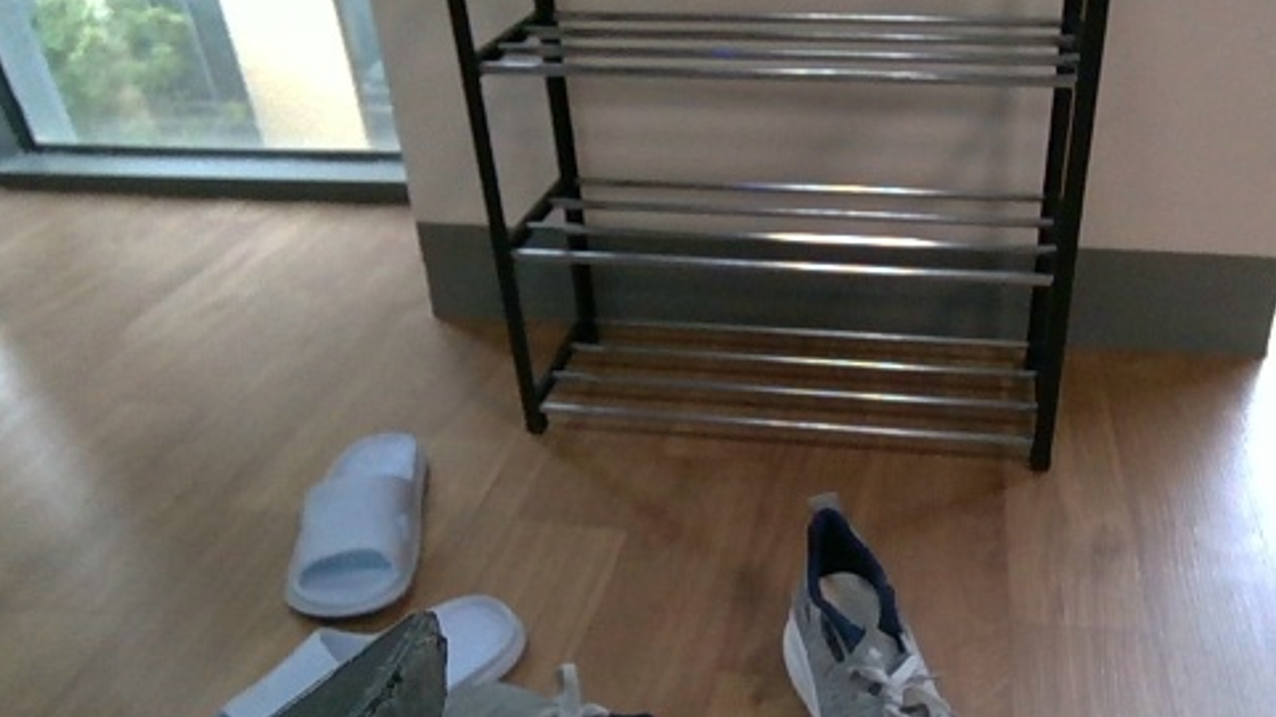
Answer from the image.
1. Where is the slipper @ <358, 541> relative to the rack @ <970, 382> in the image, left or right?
Left
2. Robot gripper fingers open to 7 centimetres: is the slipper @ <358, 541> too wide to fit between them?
Yes
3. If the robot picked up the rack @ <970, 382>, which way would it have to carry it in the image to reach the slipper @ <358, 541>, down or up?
Down
